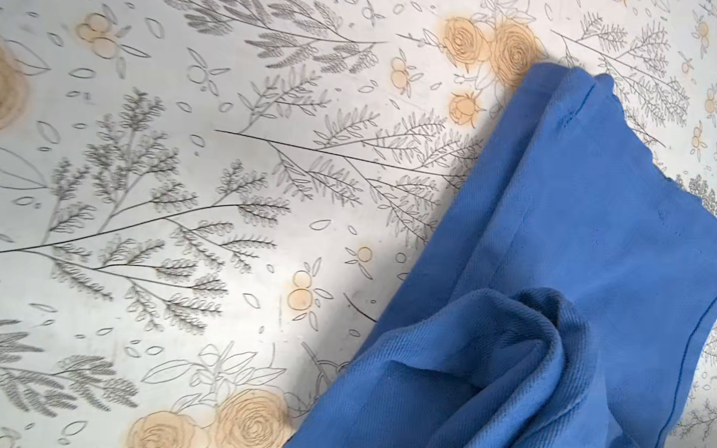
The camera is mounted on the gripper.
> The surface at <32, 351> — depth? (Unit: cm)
~15.9 centimeters
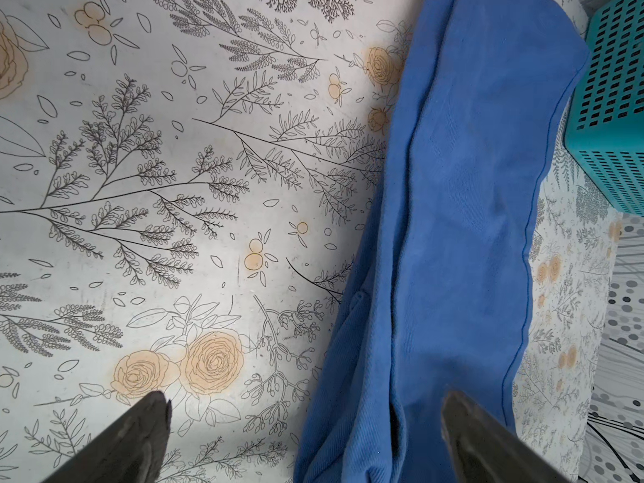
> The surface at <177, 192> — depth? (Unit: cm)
~15.3 centimeters
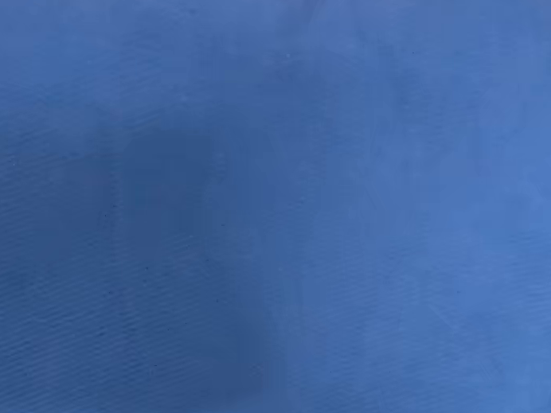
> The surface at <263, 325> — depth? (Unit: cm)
~13.0 centimeters
